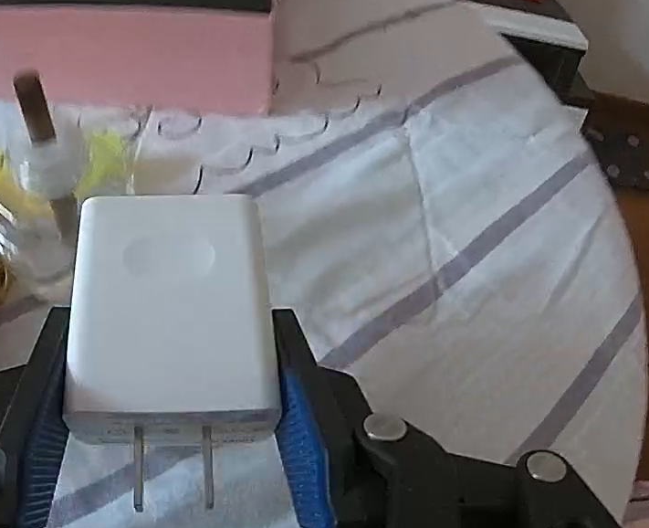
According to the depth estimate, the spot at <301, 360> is 0.10 m from the camera.
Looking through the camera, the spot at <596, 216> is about 0.21 m away.
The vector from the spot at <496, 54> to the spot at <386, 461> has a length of 0.26 m.
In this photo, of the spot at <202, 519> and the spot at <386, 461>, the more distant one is the spot at <202, 519>.
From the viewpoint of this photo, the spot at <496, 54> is 0.28 m away.
